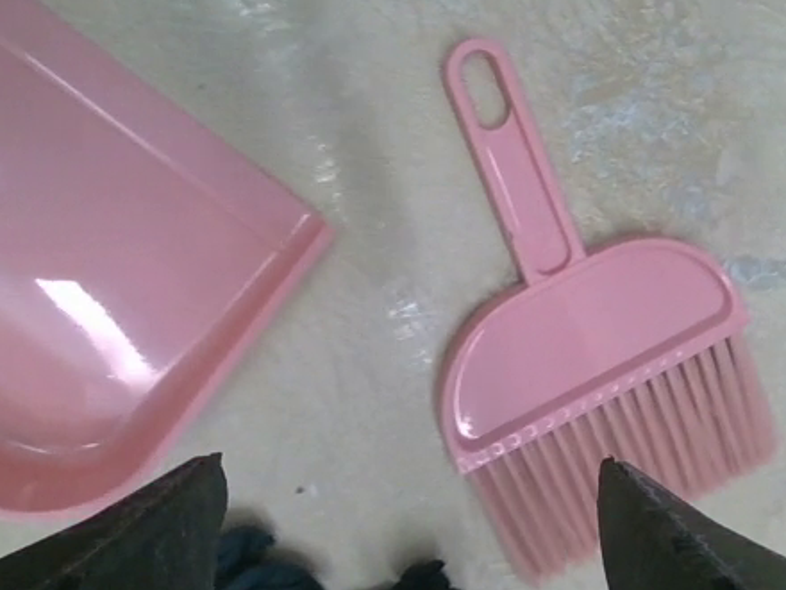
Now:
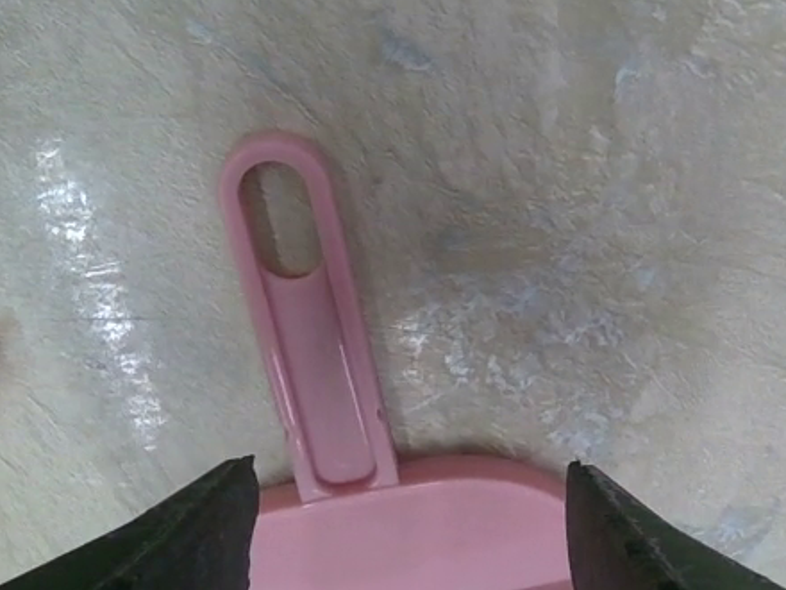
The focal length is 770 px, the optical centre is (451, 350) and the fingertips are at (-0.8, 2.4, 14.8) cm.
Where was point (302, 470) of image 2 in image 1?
[525, 264]
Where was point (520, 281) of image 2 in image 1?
[625, 102]
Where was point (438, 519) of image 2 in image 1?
[618, 280]
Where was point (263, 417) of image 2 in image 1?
[489, 238]
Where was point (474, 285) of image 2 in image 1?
[598, 111]
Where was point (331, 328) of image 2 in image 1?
[523, 157]
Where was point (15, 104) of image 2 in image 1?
[324, 60]
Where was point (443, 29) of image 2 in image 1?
out of view
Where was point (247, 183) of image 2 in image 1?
[457, 76]
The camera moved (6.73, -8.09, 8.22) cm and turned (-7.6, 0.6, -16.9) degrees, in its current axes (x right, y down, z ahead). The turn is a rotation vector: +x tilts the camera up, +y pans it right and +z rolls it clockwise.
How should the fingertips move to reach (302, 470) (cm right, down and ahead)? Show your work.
Same point in image 1: (525, 264)
Lens distortion: small
With the camera's turn undone = (525, 264) rotated by (7.6, -0.6, 16.9) degrees = (556, 185)
Disparity in y = 185 - 470 = -285 px
Pixels from centre = 185 - 350 = -165 px
Depth = (focal length * move down - pixels from centre * move ahead) / disparity = (770 * (-8.09) - (-165) * 8.22) / (-285) = (-6229.3 - (-1356.3)) / (-285) = -4873 / (-285) = 17.1 cm
Right of the camera = (x - centre x) * depth / focal length = (302 - 451) * 17.1 / 770 = -3.3 cm
Down from the camera = (y - centre y) * depth / focal length = (470 - 350) * 17.1 / 770 = 2.7 cm
Offset = (right, down, depth) - fingertips = (-3.3, 2.7, 17.1) - (-0.8, 2.4, 14.8) = (-2.5, 0.3, 2.3) cm
Between the fingers? no
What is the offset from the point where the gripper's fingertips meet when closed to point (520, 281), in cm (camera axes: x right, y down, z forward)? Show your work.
Same point in image 1: (625, 102)
Lens distortion: small
With the camera's turn undone = (625, 102) rotated by (7.6, -0.6, 16.9) degrees = (708, 51)
Disparity in y = 51 - 281 = -230 px
Pixels from centre = 51 - 350 = -299 px
Depth = (focal length * move down - pixels from centre * move ahead) / disparity = (770 * (-8.09) - (-299) * 8.22) / (-230) = (-6229.3 - (-2457.78)) / (-230) = -3771.52 / (-230) = 16.4 cm
Right of the camera = (x - centre x) * depth / focal length = (520 - 451) * 16.4 / 770 = 1.5 cm
Down from the camera = (y - centre y) * depth / focal length = (281 - 350) * 16.4 / 770 = -1.5 cm
Offset = (right, down, depth) - fingertips = (1.5, -1.5, 16.4) - (-0.8, 2.4, 14.8) = (2.3, -3.9, 1.6) cm
Between the fingers? no
